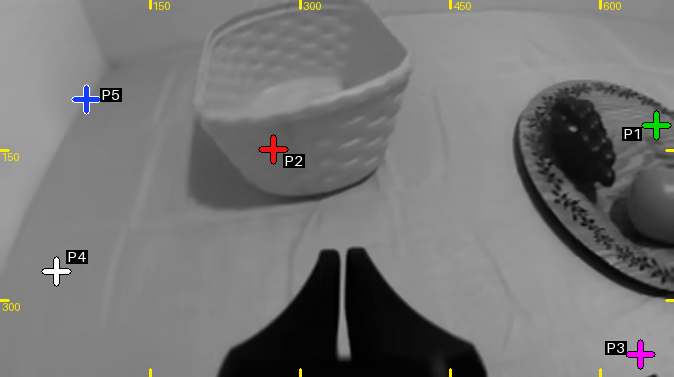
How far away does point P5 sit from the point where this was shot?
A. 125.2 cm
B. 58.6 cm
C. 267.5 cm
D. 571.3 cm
B. 58.6 cm
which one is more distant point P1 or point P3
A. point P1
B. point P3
A. point P1
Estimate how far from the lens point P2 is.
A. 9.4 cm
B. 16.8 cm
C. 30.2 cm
C. 30.2 cm
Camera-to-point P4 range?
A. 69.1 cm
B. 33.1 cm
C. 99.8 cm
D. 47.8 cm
B. 33.1 cm
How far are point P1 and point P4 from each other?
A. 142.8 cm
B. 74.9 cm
B. 74.9 cm
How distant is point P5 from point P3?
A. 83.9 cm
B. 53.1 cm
A. 83.9 cm
